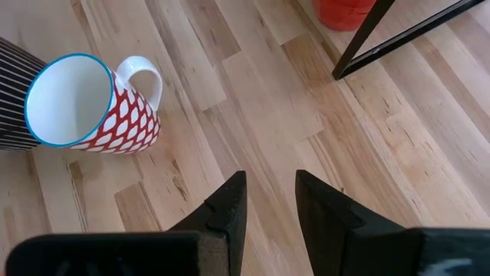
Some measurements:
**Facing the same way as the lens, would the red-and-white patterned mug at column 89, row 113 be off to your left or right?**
Left

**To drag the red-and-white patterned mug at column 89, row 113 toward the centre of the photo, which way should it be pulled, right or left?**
Right

